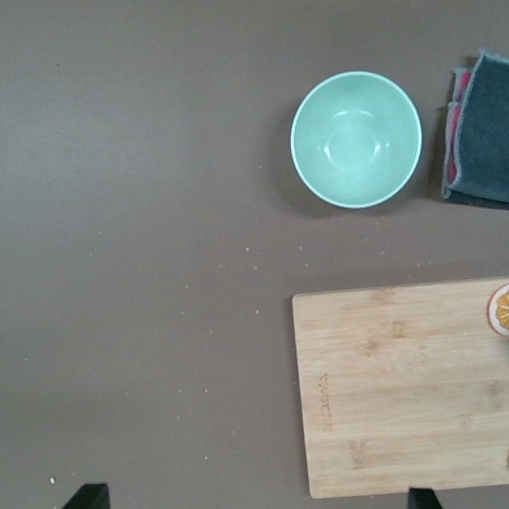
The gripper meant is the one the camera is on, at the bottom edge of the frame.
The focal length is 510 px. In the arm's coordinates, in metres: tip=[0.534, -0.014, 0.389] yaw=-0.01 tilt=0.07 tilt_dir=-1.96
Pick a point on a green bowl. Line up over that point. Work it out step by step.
Green bowl: at (355, 131)
Where the gripper would land: (292, 306)
Error right in the picture: about 0.064 m
Error up in the picture: about 0.176 m
Picture right, in the arm's axes = (cos(yaw), sin(yaw)) = (cos(-0.01), sin(-0.01)) = (1.000, -0.010)
Picture up, in the arm's axes = (-sin(yaw), cos(yaw)) = (0.010, 1.000)
Move = error right * picture right + error up * picture up = 0.064 * (1.000, -0.010) + 0.176 * (0.010, 1.000) = (0.066, 0.175) m
Goal = tip + move = (0.534, -0.014) + (0.066, 0.175) = (0.600, 0.161) m
Length of the move = sqrt(0.066^2 + 0.175^2) = 0.187 m
Already lined up (within 0.02 m)? 0.187 >= 0.02, so no
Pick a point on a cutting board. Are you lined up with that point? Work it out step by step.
Cutting board: at (411, 385)
Where the gripper would land: (292, 306)
Error right in the picture: about 0.128 m
Error up in the picture: about -0.089 m
Picture right, in the arm's axes = (cos(yaw), sin(yaw)) = (cos(-0.01), sin(-0.01)) = (1.000, -0.010)
Picture up, in the arm's axes = (-sin(yaw), cos(yaw)) = (0.010, 1.000)
Move = error right * picture right + error up * picture up = 0.128 * (1.000, -0.010) + (-0.089) * (0.010, 1.000) = (0.127, -0.090) m
Goal = tip + move = (0.534, -0.014) + (0.127, -0.090) = (0.661, -0.104) m
Length of the move = sqrt(0.127^2 + (-0.090)^2) = 0.156 m
Lined up (within 0.02 m)? 0.156 >= 0.02, so no
